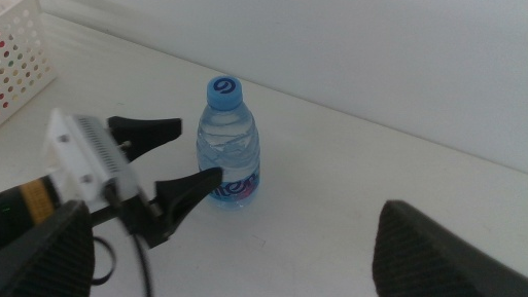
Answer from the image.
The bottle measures 6.1 cm across.
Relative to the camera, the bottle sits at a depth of 42.8 cm.
